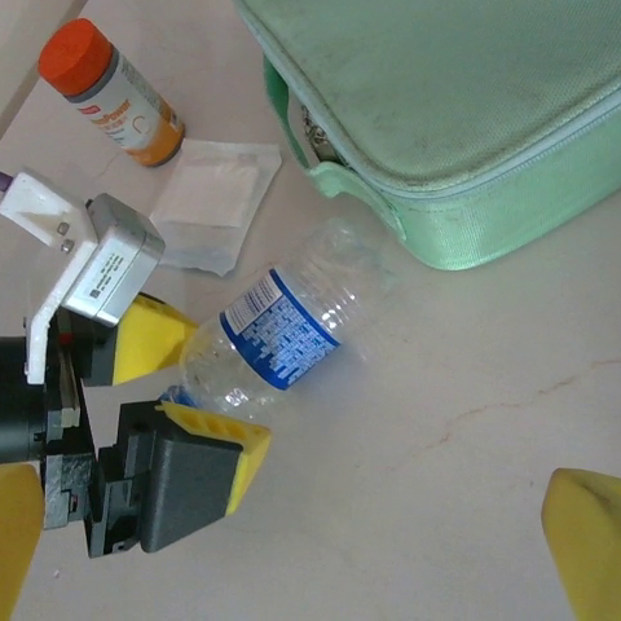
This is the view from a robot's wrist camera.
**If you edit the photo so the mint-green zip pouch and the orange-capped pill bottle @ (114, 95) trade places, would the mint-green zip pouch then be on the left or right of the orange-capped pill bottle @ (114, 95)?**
left

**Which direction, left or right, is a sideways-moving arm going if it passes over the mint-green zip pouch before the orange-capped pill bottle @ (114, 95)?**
left

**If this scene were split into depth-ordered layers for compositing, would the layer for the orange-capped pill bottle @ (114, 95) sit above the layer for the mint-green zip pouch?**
no

